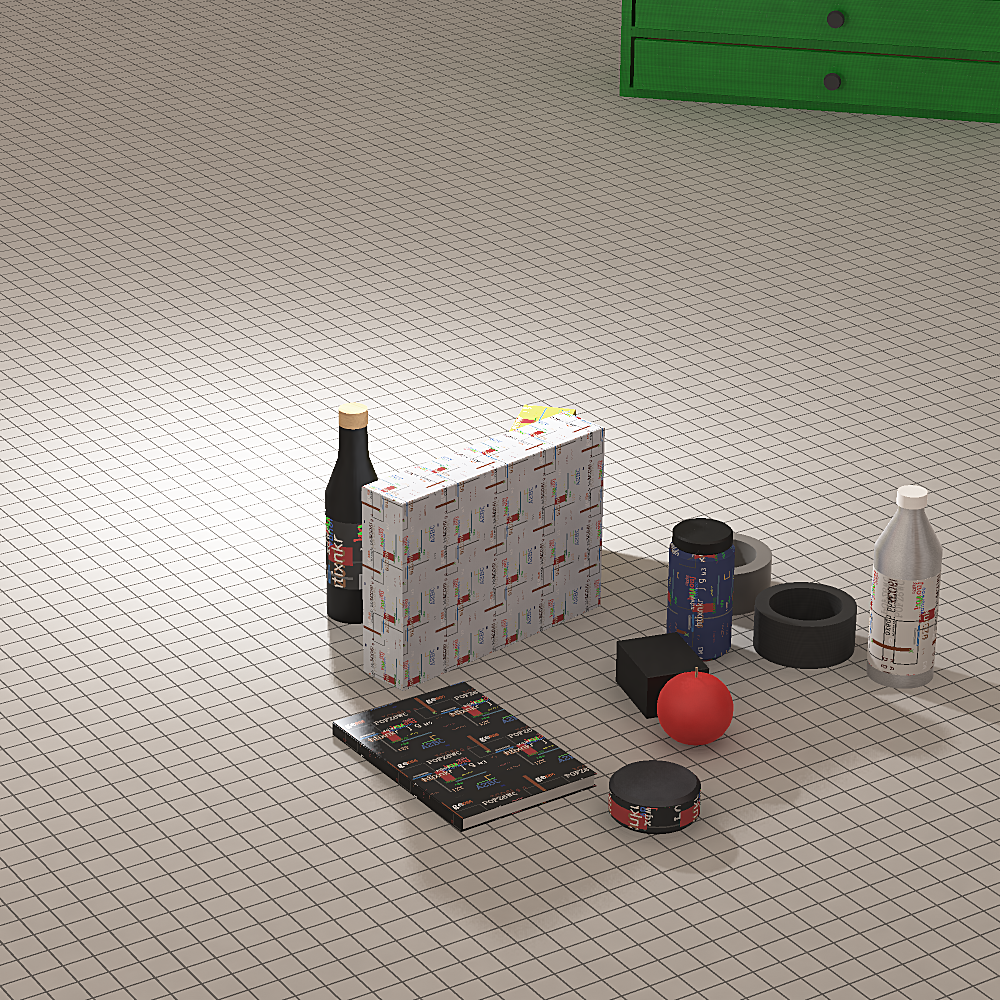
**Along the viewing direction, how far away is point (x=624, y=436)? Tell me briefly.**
Point (x=624, y=436) lies at roughly 3.70 m from the camera.

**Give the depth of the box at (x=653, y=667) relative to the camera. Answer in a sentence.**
The z-distance from the camera to the box at (x=653, y=667) is 3.05 m.

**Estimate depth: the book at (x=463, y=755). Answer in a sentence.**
Relative to the camera, the book at (x=463, y=755) sits at a depth of 2.95 m.

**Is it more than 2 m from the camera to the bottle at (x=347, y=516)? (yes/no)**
Yes.

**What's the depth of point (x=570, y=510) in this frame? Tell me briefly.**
Looking through the camera, point (x=570, y=510) is about 3.20 m away.

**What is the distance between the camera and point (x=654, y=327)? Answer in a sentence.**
As far as I can tell, point (x=654, y=327) is 4.03 m from the camera.

